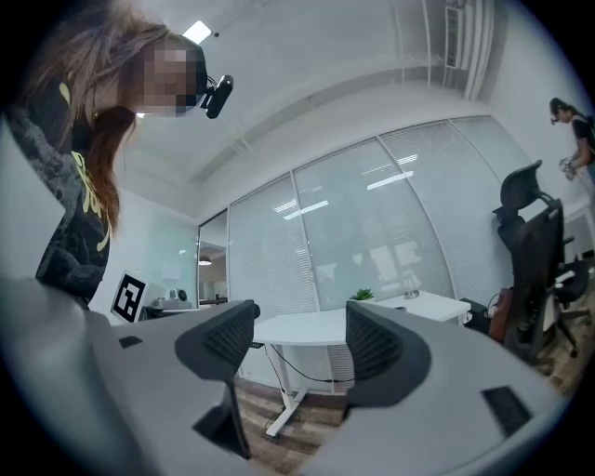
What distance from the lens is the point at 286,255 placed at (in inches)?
53.62

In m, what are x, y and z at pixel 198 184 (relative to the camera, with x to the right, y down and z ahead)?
(-2.255, -1.143, 2.700)

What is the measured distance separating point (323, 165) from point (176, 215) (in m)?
2.577

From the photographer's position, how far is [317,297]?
3.655 feet

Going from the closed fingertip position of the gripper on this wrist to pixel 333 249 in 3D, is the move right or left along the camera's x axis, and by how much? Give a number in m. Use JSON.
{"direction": "right", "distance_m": 0.316}

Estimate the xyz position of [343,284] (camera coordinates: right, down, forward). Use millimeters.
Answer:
(373, 401, 1073)

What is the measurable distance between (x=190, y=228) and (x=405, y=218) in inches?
123.11

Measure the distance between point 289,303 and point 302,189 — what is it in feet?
3.881

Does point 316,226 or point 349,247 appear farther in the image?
point 316,226

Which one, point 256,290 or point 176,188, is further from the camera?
point 176,188

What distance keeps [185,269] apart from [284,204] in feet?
6.405

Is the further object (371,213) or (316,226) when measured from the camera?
(316,226)

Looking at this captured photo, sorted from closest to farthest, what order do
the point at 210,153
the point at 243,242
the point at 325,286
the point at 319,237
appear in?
the point at 325,286 < the point at 319,237 < the point at 243,242 < the point at 210,153

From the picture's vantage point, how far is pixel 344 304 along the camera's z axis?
3.354 feet

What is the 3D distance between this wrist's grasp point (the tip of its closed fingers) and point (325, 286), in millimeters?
1115

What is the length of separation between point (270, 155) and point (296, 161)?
0.546m

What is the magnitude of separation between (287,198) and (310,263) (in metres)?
0.780

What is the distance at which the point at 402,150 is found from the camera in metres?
1.108

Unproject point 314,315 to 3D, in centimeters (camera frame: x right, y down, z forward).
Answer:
(13.0, 61.5, 97.3)

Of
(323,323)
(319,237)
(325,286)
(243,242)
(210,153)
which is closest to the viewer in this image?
(323,323)

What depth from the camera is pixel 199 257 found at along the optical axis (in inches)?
85.27

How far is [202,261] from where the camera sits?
2.128 m

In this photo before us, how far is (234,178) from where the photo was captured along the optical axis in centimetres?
218.6

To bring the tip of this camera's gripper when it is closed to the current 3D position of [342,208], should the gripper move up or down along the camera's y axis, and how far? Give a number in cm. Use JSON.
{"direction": "up", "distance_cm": 29.4}

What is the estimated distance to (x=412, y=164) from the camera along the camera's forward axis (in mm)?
1035

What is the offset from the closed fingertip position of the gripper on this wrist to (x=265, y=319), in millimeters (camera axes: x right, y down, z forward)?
(-317, 800, 1160)

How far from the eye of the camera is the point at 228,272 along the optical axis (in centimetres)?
165.4
